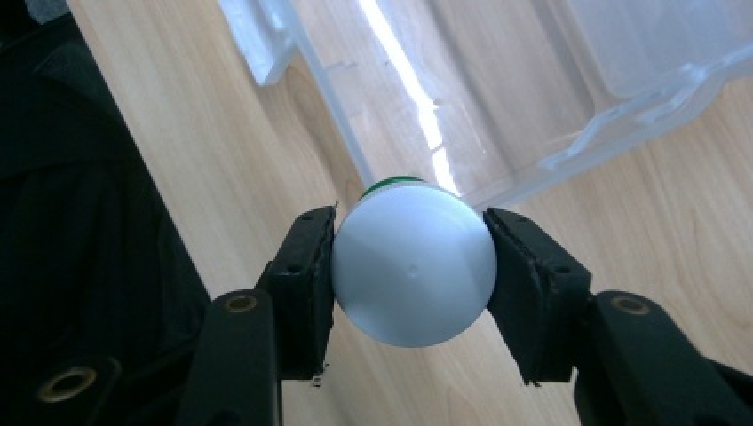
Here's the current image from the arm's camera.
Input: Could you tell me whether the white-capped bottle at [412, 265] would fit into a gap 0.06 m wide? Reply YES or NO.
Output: YES.
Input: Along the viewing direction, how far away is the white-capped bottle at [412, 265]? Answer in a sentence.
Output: From the viewpoint of this photo, the white-capped bottle at [412, 265] is 8.5 cm away.
